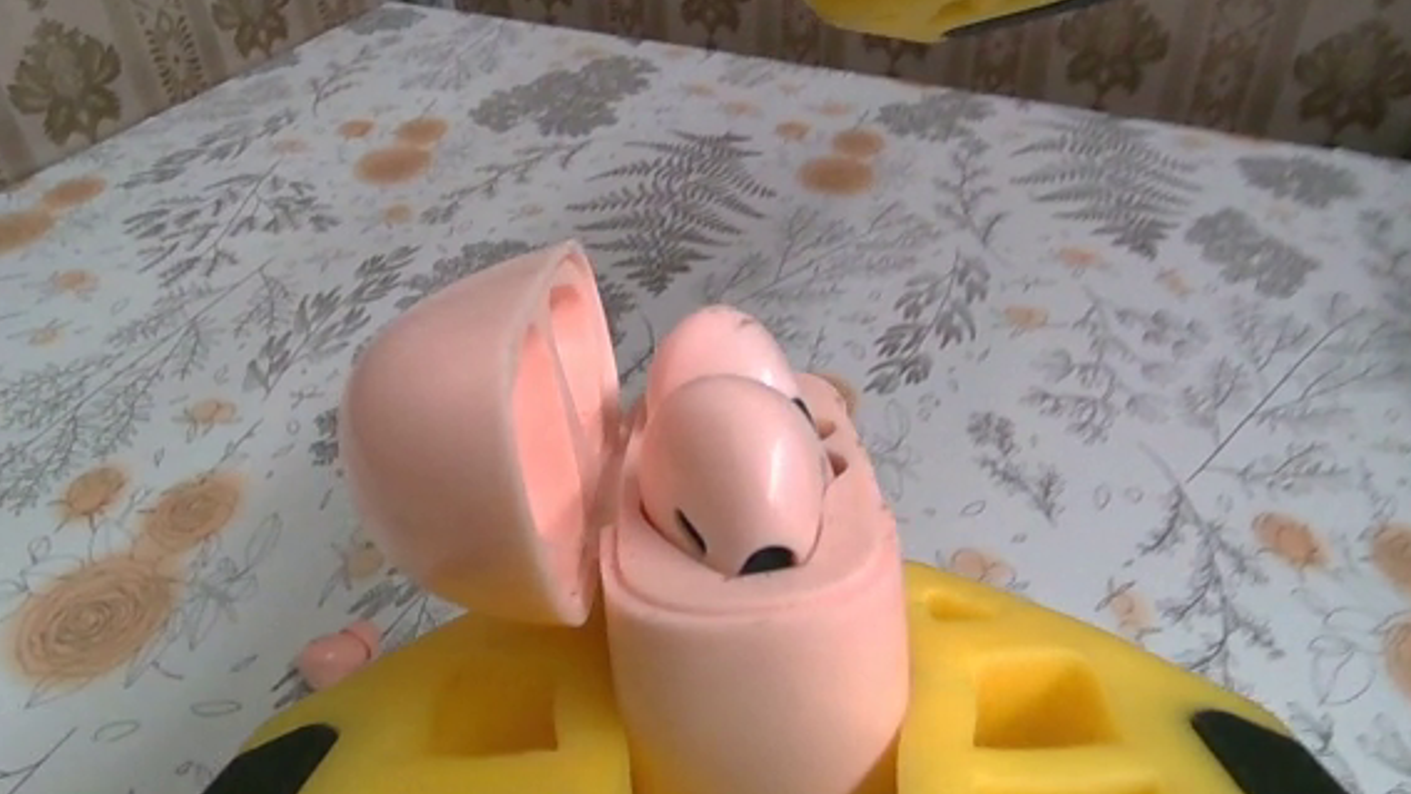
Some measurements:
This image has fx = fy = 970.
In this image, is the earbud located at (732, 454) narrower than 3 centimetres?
yes
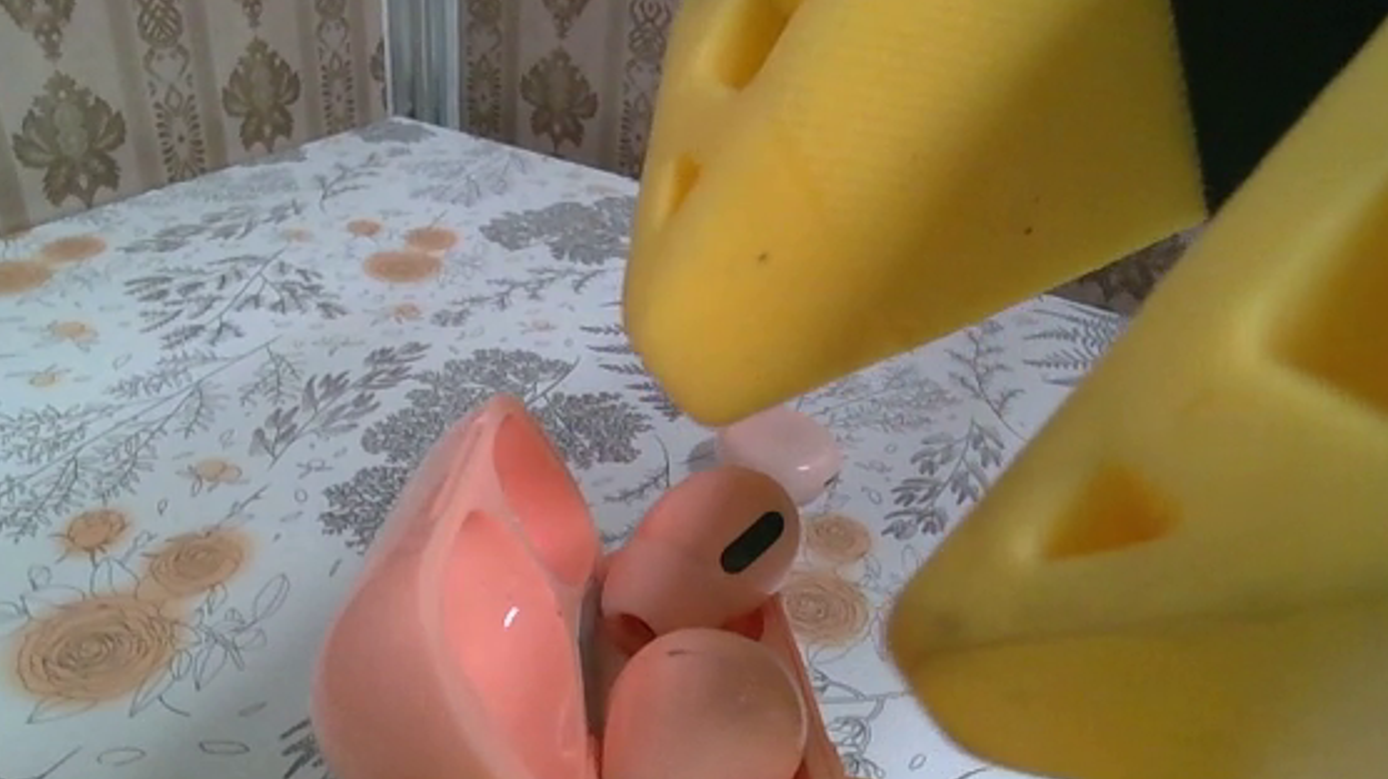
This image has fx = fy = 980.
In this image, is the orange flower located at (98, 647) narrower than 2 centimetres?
no
